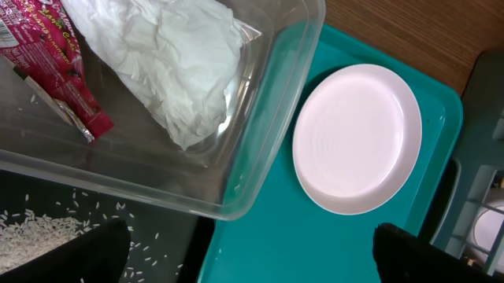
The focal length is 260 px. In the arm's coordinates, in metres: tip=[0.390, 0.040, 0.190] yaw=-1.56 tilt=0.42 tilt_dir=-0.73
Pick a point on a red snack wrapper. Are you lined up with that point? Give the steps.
Red snack wrapper: at (39, 45)
Going straight down, the gripper lands at: (201, 147)
Error right in the picture ≈ -0.123 m
Error up in the picture ≈ 0.090 m
Picture right, in the arm's axes = (cos(yaw), sin(yaw)) = (cos(-1.56), sin(-1.56)) = (0.011, -1.000)
Picture up, in the arm's axes = (-sin(yaw), cos(yaw)) = (1.000, 0.011)
Move = error right × picture right + error up × picture up = -0.123 × (0.011, -1.000) + 0.090 × (1.000, 0.011) = (0.089, 0.124) m
New position = tip + move = (0.390, 0.040) + (0.089, 0.124) = (0.479, 0.164) m
Length of the move = √(0.089² + 0.124²) = 0.153 m
Lined up (within 0.02 m)? 0.153 ≥ 0.02, so no
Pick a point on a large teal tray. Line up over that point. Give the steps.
Large teal tray: at (293, 244)
Going straight down, the gripper lands at: (201, 147)
Error right in the picture ≈ 0.116 m
Error up in the picture ≈ -0.134 m
Picture right, in the arm's axes = (cos(yaw), sin(yaw)) = (cos(-1.56), sin(-1.56)) = (0.011, -1.000)
Picture up, in the arm's axes = (-sin(yaw), cos(yaw)) = (1.000, 0.011)
Move = error right × picture right + error up × picture up = 0.116 × (0.011, -1.000) + (-0.134) × (1.000, 0.011) = (-0.133, -0.117) m
New position = tip + move = (0.390, 0.040) + (-0.133, -0.117) = (0.257, -0.077) m
Length of the move = √((-0.133)² + (-0.117)²) = 0.177 m
Lined up before moving (within 0.02 m)? 0.177 ≥ 0.02, so no
